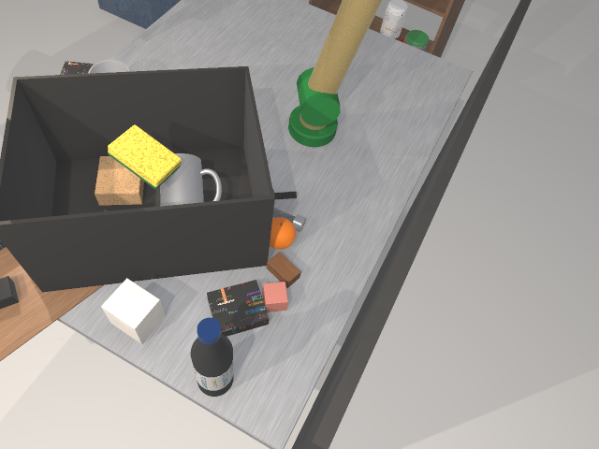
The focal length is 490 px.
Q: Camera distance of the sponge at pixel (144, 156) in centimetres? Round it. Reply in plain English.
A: I'd say 84 cm.
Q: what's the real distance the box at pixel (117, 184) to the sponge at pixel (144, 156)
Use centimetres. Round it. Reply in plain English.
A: Roughly 14 cm.
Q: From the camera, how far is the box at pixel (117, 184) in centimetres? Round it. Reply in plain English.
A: That's 94 cm.
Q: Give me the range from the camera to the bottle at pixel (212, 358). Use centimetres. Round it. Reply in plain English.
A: It's roughly 66 cm from the lens.
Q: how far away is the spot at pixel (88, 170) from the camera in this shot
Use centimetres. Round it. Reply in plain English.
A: 100 cm, roughly.
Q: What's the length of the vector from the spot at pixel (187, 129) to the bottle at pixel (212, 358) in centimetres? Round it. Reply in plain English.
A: Around 52 cm, point to point.
